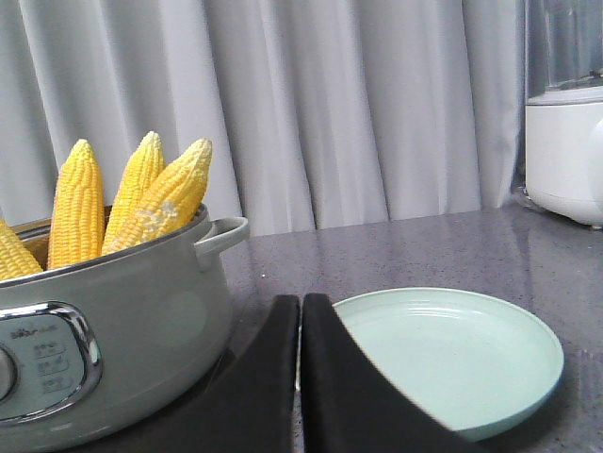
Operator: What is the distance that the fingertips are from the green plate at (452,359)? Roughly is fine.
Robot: About 284 mm
